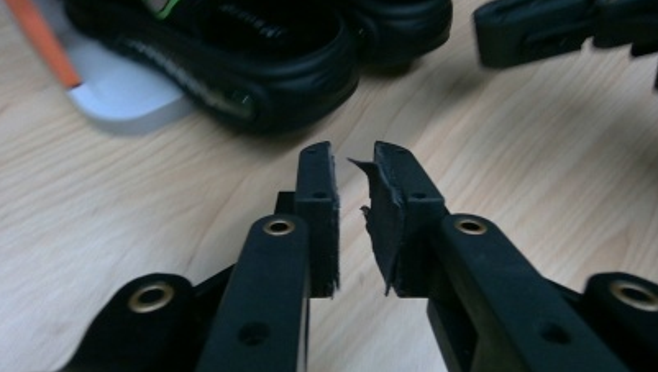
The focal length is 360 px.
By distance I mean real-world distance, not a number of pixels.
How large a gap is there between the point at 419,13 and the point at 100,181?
16.2cm

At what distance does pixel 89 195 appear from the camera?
14.4cm

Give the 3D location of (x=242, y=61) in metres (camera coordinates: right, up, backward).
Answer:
(-0.033, 0.048, -0.135)

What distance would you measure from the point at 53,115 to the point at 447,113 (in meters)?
0.197

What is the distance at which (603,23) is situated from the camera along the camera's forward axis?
0.137 metres

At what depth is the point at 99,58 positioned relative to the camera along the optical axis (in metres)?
0.168

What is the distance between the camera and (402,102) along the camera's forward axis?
201 millimetres

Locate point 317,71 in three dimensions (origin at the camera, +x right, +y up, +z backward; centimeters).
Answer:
(-0.5, 4.5, -13.9)

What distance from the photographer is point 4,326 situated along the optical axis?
117 mm

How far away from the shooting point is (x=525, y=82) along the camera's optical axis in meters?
0.230

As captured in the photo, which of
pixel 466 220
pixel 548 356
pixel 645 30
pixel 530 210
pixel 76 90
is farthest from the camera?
pixel 530 210

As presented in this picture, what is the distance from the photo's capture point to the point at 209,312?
0.221 feet

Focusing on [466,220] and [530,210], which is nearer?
[466,220]

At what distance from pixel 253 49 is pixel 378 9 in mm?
66

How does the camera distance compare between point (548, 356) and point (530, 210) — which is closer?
point (548, 356)

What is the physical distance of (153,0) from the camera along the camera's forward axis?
0.152m

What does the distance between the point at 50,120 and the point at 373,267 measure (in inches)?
6.20

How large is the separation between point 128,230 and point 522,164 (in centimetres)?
19.3

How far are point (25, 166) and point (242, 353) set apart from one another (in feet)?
0.502

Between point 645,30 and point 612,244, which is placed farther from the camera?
point 612,244

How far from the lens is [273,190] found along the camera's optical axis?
159 millimetres

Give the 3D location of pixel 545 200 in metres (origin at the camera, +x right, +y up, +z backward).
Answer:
(0.111, -0.008, -0.182)

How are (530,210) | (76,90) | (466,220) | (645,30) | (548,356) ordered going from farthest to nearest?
(530,210) → (76,90) → (645,30) → (466,220) → (548,356)
